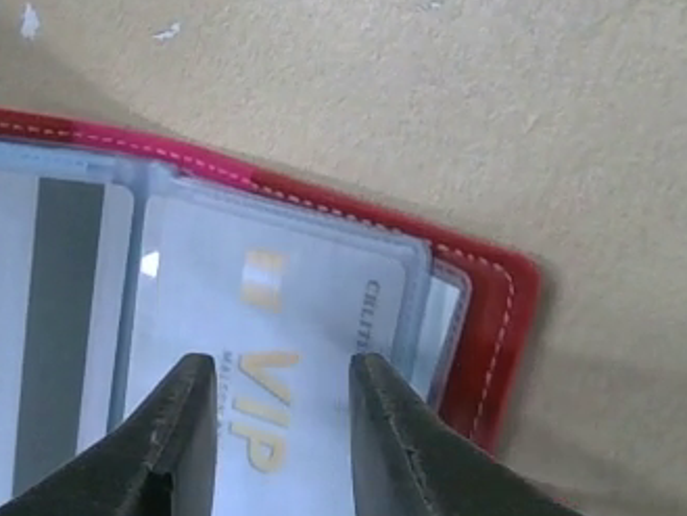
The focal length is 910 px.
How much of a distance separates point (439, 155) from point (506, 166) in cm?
1.2

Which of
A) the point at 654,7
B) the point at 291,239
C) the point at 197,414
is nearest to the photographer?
the point at 197,414

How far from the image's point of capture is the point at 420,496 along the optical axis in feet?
0.28

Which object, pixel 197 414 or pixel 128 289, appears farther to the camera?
pixel 128 289

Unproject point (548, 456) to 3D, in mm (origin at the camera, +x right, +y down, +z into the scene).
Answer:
(37, 36, 165)

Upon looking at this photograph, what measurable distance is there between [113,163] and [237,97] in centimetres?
2.7

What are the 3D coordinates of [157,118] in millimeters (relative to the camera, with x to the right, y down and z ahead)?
(-39, -29, 186)

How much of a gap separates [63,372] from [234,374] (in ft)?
0.12

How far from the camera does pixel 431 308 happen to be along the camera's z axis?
0.16 m

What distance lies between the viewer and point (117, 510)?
81mm

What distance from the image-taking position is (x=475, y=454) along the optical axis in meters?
0.10

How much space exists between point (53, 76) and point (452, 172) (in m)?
0.09

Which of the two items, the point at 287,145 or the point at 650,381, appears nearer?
the point at 650,381

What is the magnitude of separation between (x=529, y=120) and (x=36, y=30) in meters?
0.11

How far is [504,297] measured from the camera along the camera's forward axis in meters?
0.16

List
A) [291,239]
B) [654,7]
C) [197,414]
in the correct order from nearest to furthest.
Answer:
[197,414] < [654,7] < [291,239]

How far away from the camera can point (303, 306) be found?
16.8 cm

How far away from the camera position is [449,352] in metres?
0.16

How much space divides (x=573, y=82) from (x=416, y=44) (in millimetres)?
28

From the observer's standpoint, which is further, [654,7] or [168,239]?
[168,239]

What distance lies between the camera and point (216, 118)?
0.18 meters

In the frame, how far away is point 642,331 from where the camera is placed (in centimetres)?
15.4

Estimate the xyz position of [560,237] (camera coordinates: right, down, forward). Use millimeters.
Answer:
(37, -4, 157)
